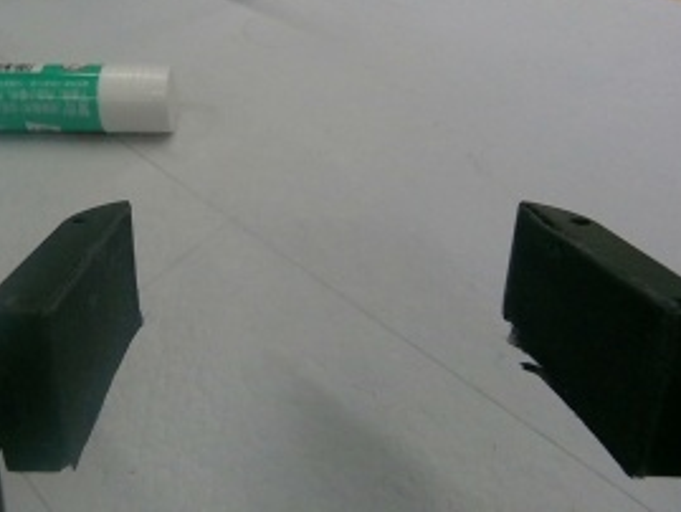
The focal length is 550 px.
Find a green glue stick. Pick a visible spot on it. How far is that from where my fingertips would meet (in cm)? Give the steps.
Where the fingertips would meet: at (316, 239), depth ≈ 11.2 cm
Green glue stick: at (97, 100), depth ≈ 20.2 cm
Ahead = object depth - fingertip depth = 20.2 - 11.2 = 9.0 cm
Right of the fingertips ≈ -7.3 cm
Down from the fingertips ≈ -4.6 cm
Distance = √(ahead² + right² + down²) = √(9.0² + (-7.3)² + (-4.6)²) = 12.5 cm
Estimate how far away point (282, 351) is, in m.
0.155
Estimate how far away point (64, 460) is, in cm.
7.0
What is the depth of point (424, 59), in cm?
26.4
